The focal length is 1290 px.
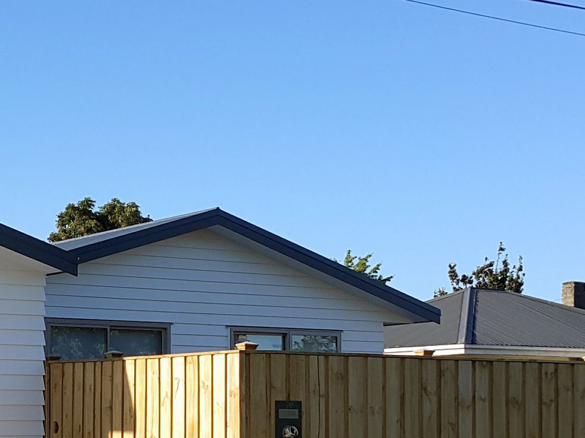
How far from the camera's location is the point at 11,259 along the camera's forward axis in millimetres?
14704

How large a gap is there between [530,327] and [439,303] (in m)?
3.11

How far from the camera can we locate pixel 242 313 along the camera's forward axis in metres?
18.9

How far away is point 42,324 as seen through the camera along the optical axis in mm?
15071

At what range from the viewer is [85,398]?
46.4ft

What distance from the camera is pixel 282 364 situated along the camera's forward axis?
12.0 m

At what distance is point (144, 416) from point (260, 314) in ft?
20.0

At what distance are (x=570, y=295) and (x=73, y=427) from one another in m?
26.2

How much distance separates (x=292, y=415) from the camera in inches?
472

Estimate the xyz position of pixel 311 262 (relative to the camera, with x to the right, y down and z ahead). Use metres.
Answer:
(0.27, 0.65, 19.21)

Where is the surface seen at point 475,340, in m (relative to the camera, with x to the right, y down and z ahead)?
(3.71, 2.51, 27.02)

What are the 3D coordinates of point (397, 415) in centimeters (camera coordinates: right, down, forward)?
(101, 192, 1267)

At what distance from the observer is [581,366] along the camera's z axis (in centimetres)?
1406

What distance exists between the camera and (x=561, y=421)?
13.8 m

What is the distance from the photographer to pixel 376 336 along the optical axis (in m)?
20.3
